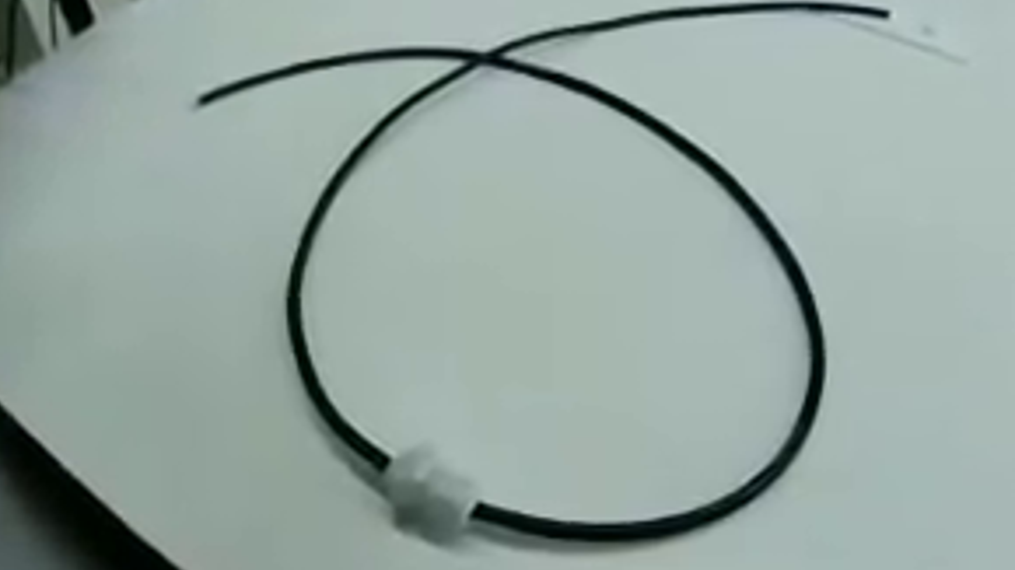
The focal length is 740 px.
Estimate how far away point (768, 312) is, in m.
0.303
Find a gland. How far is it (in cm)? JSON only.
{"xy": [428, 498], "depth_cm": 24.8}
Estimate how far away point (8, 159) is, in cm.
47.4
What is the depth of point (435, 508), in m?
0.248
